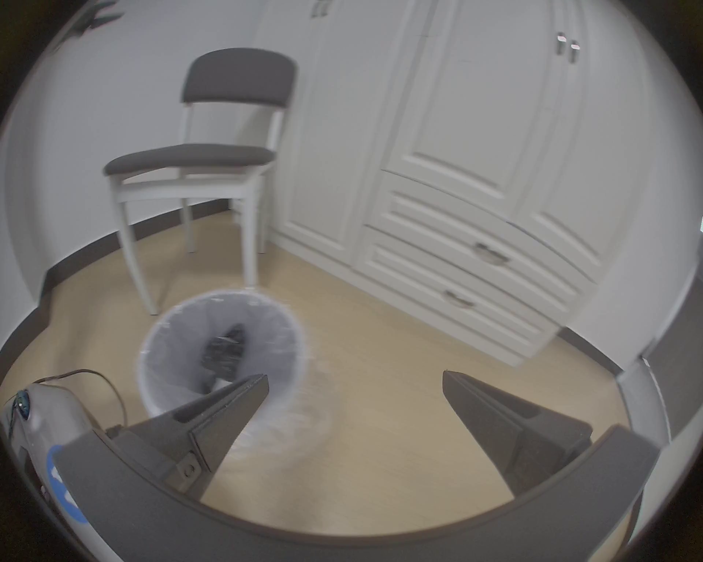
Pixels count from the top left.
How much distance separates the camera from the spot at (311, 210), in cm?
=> approximately 70.2 cm
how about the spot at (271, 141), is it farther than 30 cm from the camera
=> yes
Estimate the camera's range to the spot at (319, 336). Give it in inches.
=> approximately 21.5 in
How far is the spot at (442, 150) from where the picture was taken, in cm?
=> approximately 42.0 cm
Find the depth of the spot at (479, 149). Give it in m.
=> approximately 0.373 m
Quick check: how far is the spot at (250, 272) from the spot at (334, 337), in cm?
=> approximately 30.2 cm
